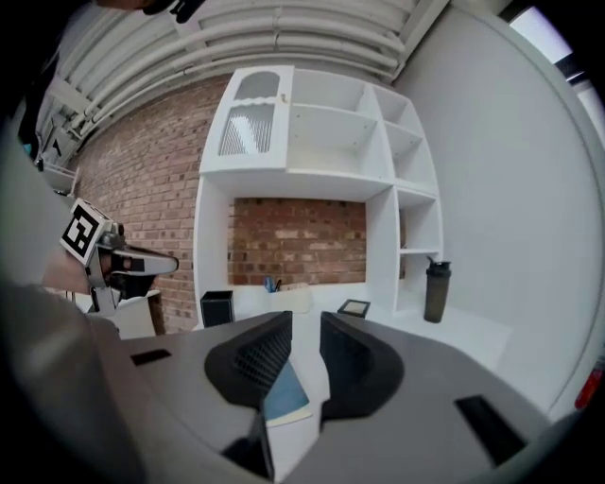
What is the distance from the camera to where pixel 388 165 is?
1.575ft

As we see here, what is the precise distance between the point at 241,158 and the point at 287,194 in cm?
27.0

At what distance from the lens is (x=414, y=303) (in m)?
0.520

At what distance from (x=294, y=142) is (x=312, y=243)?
54.5cm

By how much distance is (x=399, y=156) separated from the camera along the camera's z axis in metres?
0.676

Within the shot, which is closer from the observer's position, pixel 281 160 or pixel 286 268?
pixel 281 160

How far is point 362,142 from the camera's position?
619 millimetres

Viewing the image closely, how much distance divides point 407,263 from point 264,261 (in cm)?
79.3

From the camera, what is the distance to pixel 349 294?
0.663 meters

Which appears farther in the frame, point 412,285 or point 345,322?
point 412,285

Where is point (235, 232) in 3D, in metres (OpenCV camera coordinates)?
(-0.364, -0.053, 0.699)

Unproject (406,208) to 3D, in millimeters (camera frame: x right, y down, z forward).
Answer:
(564, -188, 686)

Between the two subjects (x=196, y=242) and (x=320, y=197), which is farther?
(x=320, y=197)

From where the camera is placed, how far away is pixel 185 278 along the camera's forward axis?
655 millimetres

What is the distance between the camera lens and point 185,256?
0.659m

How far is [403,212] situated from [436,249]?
1.003 feet

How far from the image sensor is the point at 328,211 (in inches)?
29.63
